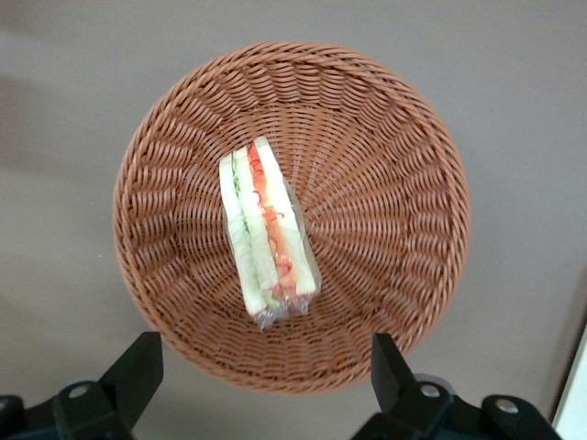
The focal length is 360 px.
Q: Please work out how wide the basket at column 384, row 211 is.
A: 291 mm.
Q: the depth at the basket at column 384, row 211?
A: 329 mm.
